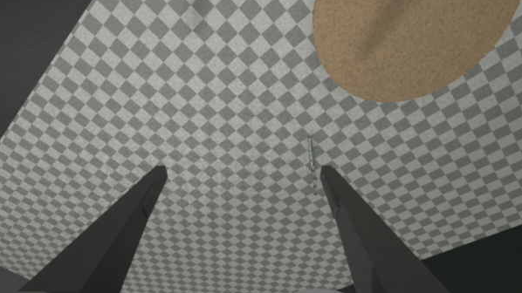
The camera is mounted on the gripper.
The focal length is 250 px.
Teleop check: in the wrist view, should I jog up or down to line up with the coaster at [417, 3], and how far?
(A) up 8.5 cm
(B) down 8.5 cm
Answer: (A) up 8.5 cm
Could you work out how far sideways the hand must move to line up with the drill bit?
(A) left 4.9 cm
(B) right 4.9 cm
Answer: (B) right 4.9 cm
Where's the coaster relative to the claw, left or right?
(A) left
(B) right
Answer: (B) right
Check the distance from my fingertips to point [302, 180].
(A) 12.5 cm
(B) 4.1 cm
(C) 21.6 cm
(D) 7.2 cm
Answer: (D) 7.2 cm
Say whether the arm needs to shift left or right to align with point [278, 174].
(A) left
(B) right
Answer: (B) right
